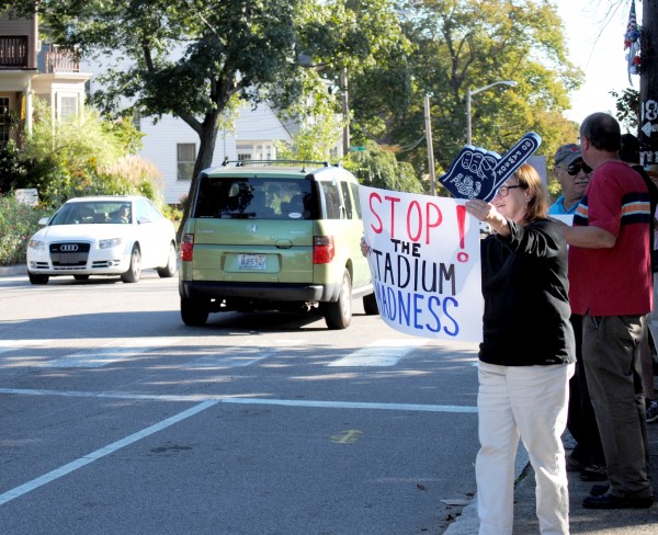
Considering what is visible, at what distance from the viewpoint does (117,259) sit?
2186cm

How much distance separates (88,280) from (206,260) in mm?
9770

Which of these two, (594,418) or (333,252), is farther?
(333,252)

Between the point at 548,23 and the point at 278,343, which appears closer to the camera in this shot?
the point at 278,343

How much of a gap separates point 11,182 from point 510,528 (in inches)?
1392

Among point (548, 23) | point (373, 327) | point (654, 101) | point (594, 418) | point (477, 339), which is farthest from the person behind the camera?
point (548, 23)

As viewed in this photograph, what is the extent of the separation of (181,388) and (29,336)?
4.50 metres

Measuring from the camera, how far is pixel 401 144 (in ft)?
245

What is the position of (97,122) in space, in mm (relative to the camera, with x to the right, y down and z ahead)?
(-8137, -5098, 40781)

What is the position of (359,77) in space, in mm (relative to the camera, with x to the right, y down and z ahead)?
(1608, -10143, 61969)

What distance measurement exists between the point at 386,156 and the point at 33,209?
116 ft

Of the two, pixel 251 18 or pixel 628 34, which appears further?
pixel 251 18

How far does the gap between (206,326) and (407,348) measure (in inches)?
124

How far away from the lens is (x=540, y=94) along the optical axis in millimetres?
73188

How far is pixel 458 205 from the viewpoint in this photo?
5242mm

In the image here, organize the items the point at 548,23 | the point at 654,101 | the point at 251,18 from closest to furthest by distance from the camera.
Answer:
the point at 654,101 < the point at 251,18 < the point at 548,23

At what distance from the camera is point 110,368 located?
11.5 meters

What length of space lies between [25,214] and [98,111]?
1615 cm

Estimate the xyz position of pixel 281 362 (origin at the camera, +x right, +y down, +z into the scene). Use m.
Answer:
(-0.49, 0.97, 11.94)

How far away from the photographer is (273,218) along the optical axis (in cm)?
1419

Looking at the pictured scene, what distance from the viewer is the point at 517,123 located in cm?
7100

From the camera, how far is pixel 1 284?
73.4 ft

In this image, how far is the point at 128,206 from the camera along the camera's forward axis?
914 inches
